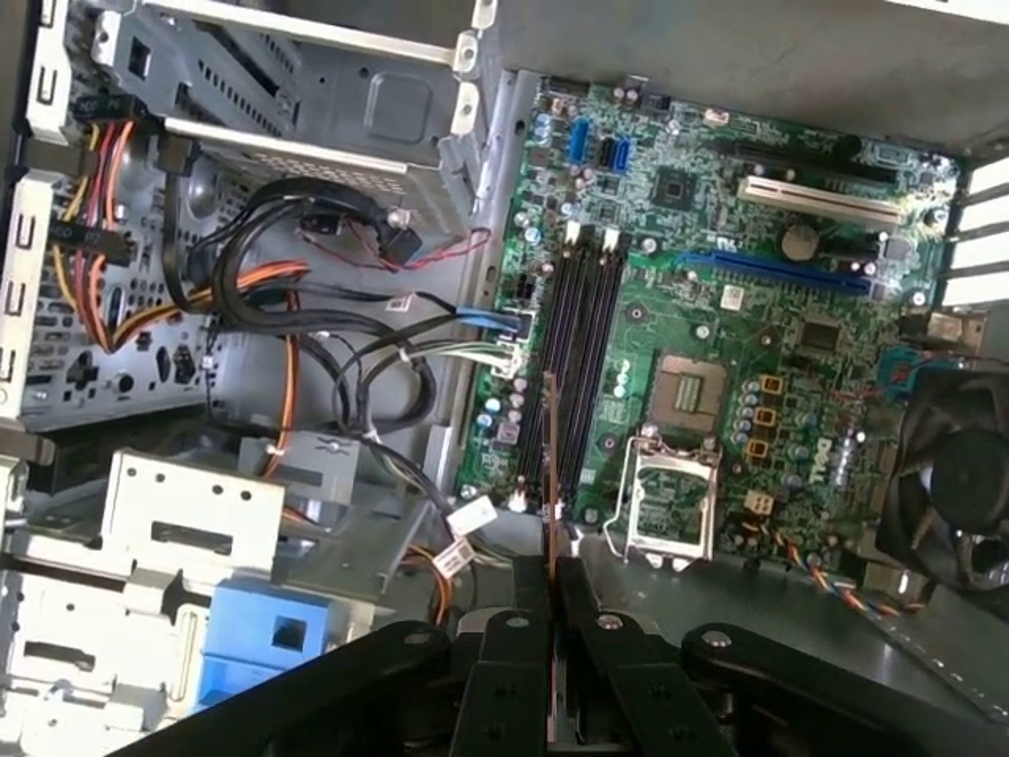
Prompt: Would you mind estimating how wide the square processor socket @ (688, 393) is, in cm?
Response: 3.9 cm.

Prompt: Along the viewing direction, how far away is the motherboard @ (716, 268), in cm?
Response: 35.0 cm.

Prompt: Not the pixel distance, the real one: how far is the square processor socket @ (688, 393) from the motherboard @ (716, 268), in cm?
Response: 7.2 cm.

